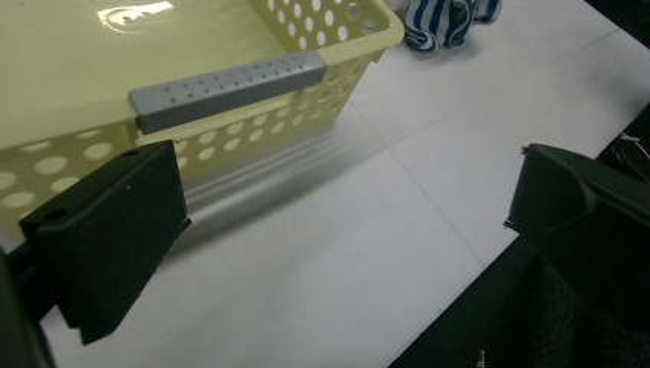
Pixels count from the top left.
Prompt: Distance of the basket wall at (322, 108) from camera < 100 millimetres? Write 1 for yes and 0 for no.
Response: 0

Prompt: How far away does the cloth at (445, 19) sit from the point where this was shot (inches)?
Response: 13 inches

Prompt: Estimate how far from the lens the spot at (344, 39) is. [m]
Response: 0.22 metres

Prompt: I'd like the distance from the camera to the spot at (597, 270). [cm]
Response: 7 centimetres

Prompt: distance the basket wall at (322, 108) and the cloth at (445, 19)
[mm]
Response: 197 millimetres

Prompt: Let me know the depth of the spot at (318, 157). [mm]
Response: 222 millimetres

